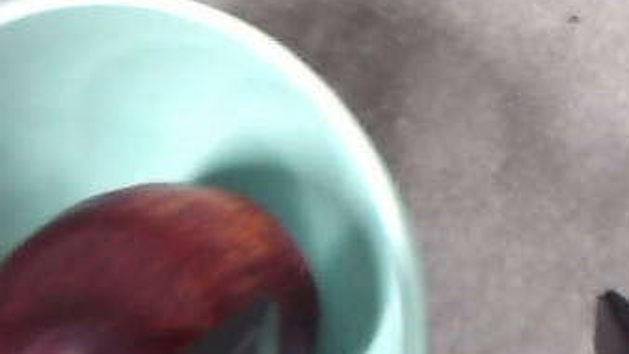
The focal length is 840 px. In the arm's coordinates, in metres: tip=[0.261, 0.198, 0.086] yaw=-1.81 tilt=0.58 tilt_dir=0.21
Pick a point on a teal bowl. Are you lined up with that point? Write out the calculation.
Teal bowl: at (67, 95)
Spot straight below the gripper: (510, 299)
Error right in the picture: about -0.089 m
Error up in the picture: about 0.042 m
Picture right, in the arm's axes = (cos(yaw), sin(yaw)) = (cos(-1.81), sin(-1.81)) = (-0.237, -0.972)
Picture up, in the arm's axes = (-sin(yaw), cos(yaw)) = (0.972, -0.237)
Move = error right * picture right + error up * picture up = -0.089 * (-0.237, -0.972) + 0.042 * (0.972, -0.237) = (0.062, 0.077) m
New position = tip + move = (0.261, 0.198) + (0.062, 0.077) = (0.323, 0.275) m
Length of the move = sqrt(0.062^2 + 0.077^2) = 0.099 m
Lined up (within 0.02 m)? 0.099 >= 0.02, so no
